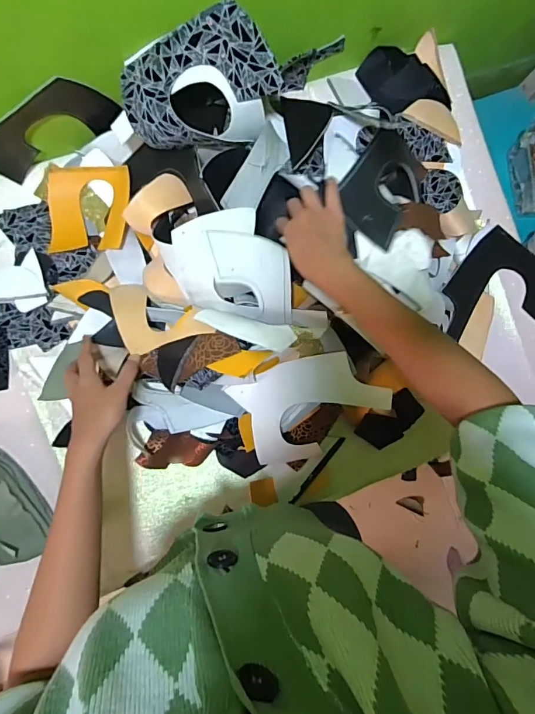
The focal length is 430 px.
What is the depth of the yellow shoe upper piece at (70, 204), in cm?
57.7
